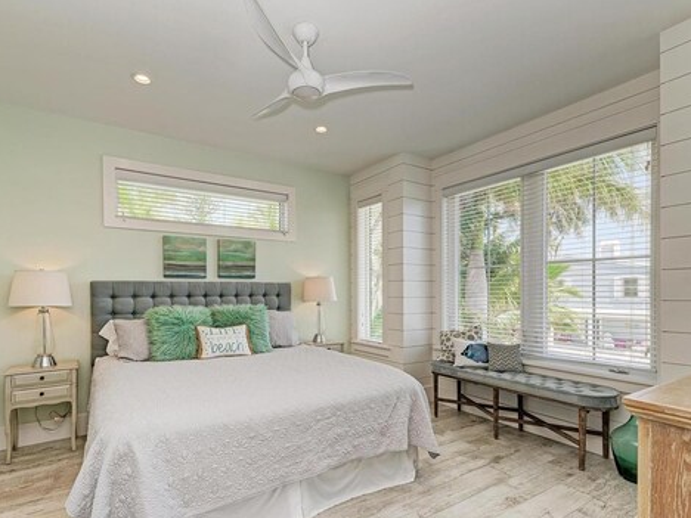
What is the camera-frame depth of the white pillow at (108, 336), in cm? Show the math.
Edge pixels: (109, 319), (115, 356)
Actual size across the line of sight ~ 32.7 cm
Apparent size = sqrt((115 - 109)**2 + (356 - 319)**2) = 37 px
Focal length ~ 390 px
Distance = focal length * actual size / apparent size = 390 * 32.7 / 37 = 344.7 cm
